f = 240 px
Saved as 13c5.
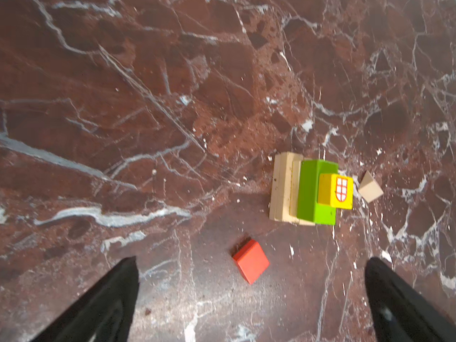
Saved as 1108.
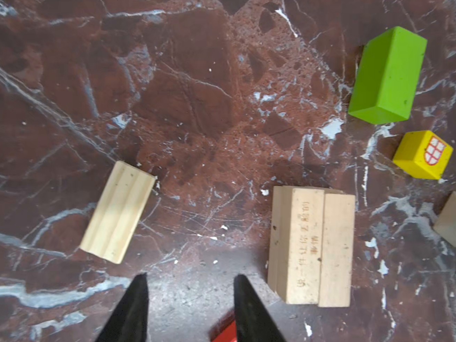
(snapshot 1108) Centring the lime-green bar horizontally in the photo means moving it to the left.
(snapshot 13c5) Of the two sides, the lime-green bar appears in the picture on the right.
